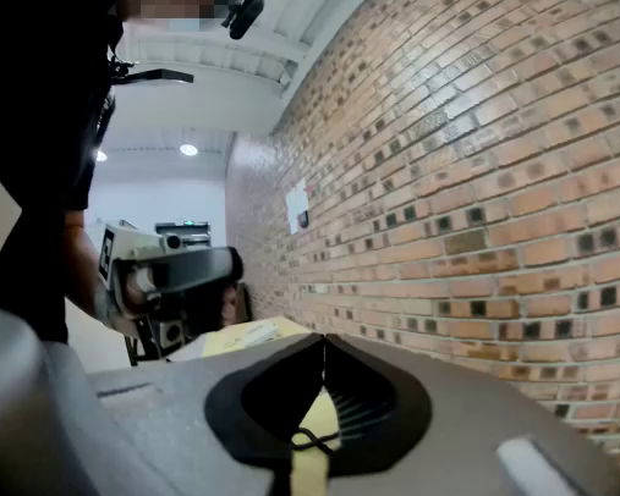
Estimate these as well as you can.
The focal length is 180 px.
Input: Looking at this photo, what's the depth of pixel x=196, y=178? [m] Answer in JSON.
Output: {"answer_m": 4.94}
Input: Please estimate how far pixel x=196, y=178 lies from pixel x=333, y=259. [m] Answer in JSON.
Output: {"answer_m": 5.79}
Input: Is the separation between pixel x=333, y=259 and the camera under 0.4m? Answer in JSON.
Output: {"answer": false}
